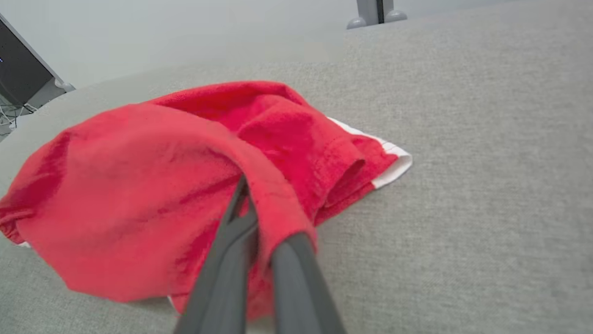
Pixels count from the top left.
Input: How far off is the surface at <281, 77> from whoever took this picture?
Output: The camera sees the surface at <281, 77> at a depth of 301 mm.
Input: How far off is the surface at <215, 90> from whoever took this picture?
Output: The camera sees the surface at <215, 90> at a depth of 231 mm.
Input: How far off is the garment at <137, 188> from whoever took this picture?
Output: The camera sees the garment at <137, 188> at a depth of 157 mm.
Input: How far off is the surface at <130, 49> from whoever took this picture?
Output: The camera sees the surface at <130, 49> at a depth of 765 mm.
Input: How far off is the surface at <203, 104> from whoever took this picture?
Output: The camera sees the surface at <203, 104> at a depth of 235 mm.
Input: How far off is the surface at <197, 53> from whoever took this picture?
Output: The camera sees the surface at <197, 53> at a depth of 730 mm.
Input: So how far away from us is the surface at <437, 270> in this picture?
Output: From the viewpoint of this photo, the surface at <437, 270> is 147 mm away.
